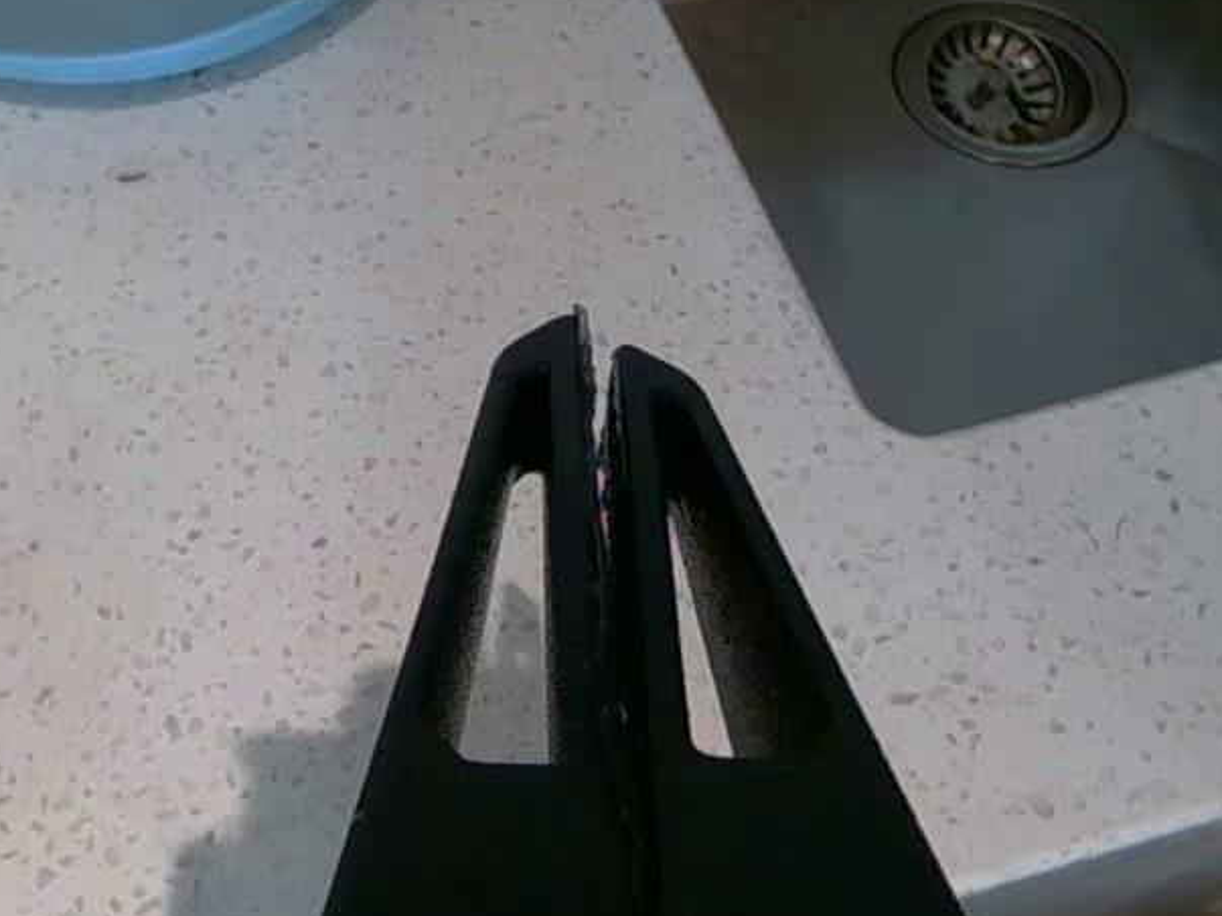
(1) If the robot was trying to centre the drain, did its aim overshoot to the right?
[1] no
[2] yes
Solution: 1
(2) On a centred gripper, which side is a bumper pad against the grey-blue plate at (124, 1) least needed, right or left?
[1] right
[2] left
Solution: 1
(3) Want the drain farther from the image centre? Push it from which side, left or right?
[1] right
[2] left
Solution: 2
